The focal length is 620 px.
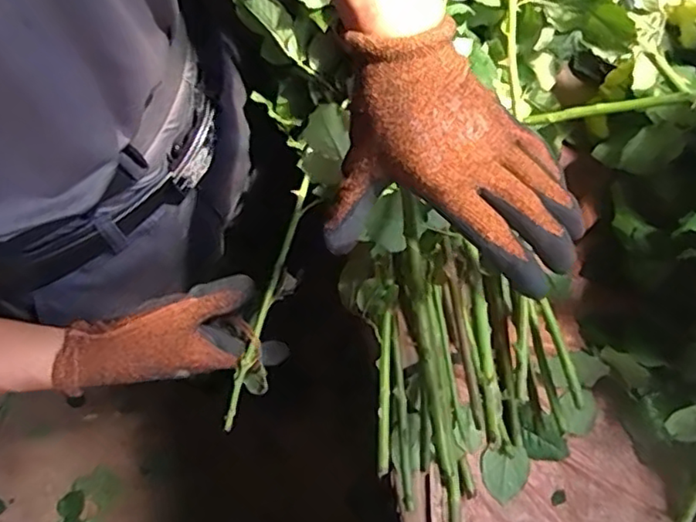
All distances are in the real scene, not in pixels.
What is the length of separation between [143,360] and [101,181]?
5.75 inches

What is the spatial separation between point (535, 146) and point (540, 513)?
31.7 centimetres

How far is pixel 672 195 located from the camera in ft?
1.68

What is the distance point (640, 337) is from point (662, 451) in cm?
9.7

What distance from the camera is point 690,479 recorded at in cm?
50.6

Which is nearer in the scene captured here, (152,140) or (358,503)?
(152,140)

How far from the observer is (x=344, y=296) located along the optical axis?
1.777 feet

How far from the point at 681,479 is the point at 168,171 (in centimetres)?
48.4

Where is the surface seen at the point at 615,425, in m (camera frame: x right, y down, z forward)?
(0.235, 0.144, 0.534)

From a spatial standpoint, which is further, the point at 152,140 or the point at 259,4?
the point at 259,4

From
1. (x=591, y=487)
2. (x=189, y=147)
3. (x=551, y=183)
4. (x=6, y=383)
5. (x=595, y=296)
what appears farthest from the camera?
(x=595, y=296)

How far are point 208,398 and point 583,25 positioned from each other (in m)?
0.89

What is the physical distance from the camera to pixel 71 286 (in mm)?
467

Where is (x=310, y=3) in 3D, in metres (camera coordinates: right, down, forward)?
(-0.029, -0.203, 0.485)

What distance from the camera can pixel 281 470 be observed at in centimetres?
112.2

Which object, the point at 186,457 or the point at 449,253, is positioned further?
the point at 186,457

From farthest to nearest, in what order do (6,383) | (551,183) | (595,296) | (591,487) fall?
(595,296), (591,487), (6,383), (551,183)

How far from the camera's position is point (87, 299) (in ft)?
1.58

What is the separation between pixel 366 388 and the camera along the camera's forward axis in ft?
4.11

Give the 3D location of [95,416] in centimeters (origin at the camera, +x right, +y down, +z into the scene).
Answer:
(-51.5, 31.8, 126.8)

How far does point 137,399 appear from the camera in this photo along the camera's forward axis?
1.21 m

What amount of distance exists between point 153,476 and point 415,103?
44.29 inches

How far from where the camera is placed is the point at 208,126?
1.536 ft
